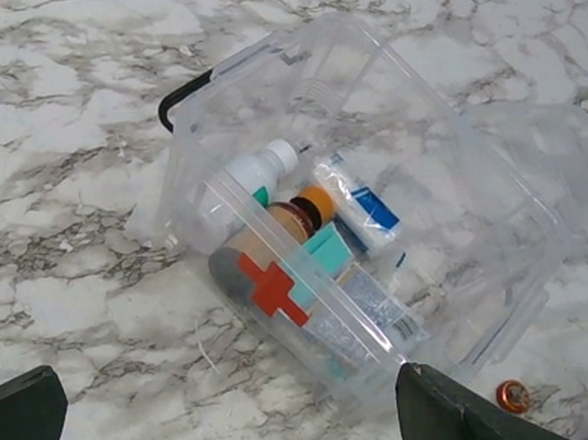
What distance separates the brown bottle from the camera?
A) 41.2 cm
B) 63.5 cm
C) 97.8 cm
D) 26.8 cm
A
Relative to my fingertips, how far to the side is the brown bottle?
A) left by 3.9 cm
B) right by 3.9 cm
B
